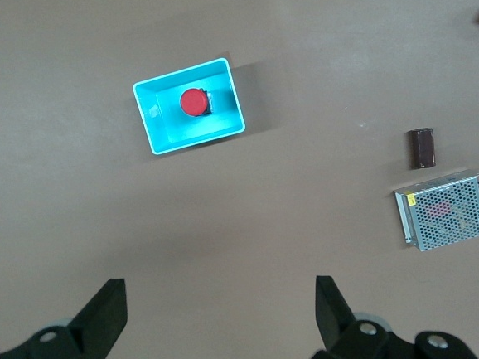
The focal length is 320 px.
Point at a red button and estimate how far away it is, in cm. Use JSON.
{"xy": [195, 102], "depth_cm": 45.2}
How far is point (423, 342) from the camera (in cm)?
9.6
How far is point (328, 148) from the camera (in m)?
0.53
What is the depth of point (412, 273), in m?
0.56
